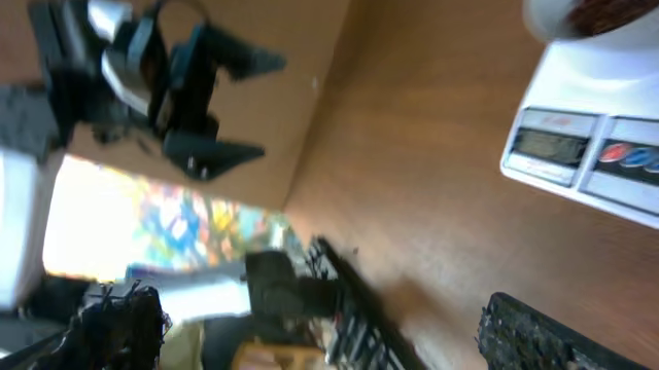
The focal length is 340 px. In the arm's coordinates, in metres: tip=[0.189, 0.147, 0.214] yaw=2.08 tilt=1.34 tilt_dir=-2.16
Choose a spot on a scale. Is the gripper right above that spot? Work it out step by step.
Scale: at (592, 139)
Where the gripper would land: right of the image
Offset right in the image ≈ 0.018 m, after correcting for the viewing angle (in raw pixels, the point is left of the landing spot)
Offset up in the image ≈ 0.140 m
Image right, in the arm's axes = (cos(yaw), sin(yaw)) = (cos(2.08), sin(2.08)) = (-0.487, 0.873)
Image up, in the arm's axes = (-sin(yaw), cos(yaw)) = (-0.873, -0.487)
Move = offset right × image right + offset up × image up = 0.018 × (-0.487, 0.873) + 0.140 × (-0.873, -0.487) = (-0.131, -0.052) m
Target = tip + move = (0.189, 0.147) + (-0.131, -0.052) = (0.058, 0.095) m
Length of the move = √((-0.131)² + (-0.052)²) = 0.141 m
Lined up (within 0.02 m)? 0.141 ≥ 0.02, so no
